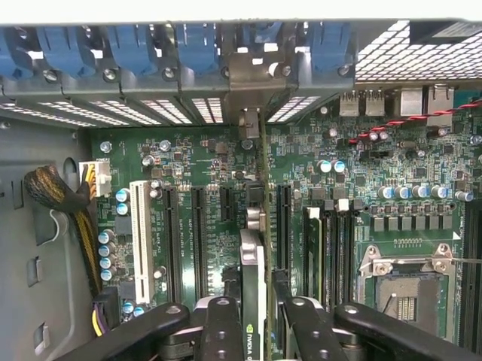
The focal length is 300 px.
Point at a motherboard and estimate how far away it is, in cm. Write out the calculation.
Position in the image: (365, 213)
Edges: (98, 217), (464, 226)
Size in the image = sqrt((464 - 98)**2 + (226 - 217)**2) = 366 px
Real size ~ 27.5 cm
Distance from the camera = focal length * real size / size in the image = 300 * 27.5 / 366 = 22.5 cm
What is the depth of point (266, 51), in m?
0.10
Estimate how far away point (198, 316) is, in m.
0.10
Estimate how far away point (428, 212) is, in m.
0.22
